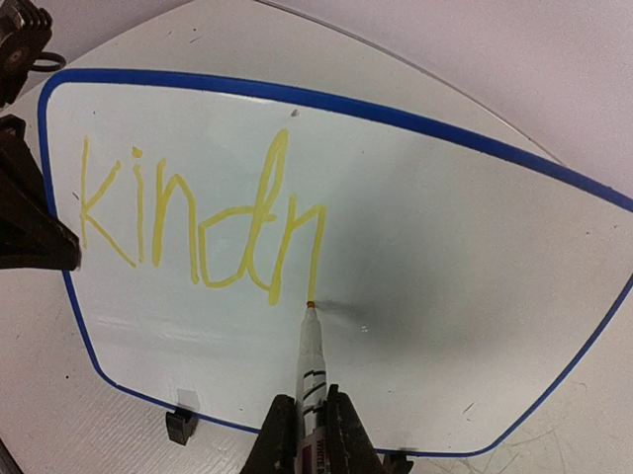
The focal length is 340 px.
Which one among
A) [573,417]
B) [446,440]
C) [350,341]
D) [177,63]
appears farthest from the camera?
[177,63]

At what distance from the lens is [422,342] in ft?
0.478

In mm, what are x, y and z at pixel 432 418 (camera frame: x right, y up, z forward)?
(75, -109, 177)

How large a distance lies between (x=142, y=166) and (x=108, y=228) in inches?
1.53

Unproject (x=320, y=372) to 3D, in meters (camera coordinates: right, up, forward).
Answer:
(0.004, -0.042, 0.100)

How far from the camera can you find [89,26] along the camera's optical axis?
0.431 m

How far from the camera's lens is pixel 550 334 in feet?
0.450

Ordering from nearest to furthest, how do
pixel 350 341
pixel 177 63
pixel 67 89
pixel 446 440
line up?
pixel 67 89
pixel 350 341
pixel 446 440
pixel 177 63

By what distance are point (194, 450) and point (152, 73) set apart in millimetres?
247

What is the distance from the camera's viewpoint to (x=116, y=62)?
43.0 centimetres

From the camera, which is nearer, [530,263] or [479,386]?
[530,263]

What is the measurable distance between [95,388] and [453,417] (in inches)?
10.49

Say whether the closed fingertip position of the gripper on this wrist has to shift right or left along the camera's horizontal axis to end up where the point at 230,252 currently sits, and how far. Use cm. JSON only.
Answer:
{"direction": "left", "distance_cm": 3.3}

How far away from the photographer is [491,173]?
10.5 centimetres

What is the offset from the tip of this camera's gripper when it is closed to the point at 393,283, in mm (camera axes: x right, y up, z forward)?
(31, 33, 38)

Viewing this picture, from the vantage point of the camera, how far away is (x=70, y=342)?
236mm

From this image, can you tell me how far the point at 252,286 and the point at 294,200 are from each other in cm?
4.4

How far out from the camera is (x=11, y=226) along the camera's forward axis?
0.446ft

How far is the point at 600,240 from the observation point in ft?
0.360

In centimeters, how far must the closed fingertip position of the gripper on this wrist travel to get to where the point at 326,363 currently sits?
6.7

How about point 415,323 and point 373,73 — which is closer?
point 415,323

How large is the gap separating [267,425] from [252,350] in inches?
3.49

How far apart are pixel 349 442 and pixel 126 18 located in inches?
27.95

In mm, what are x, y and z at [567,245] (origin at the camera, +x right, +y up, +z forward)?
(107, -3, 113)

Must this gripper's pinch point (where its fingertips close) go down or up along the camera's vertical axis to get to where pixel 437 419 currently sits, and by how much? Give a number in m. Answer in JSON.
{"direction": "down", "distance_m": 0.059}

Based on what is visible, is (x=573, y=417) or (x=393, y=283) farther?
(x=573, y=417)

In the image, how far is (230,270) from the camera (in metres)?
0.137
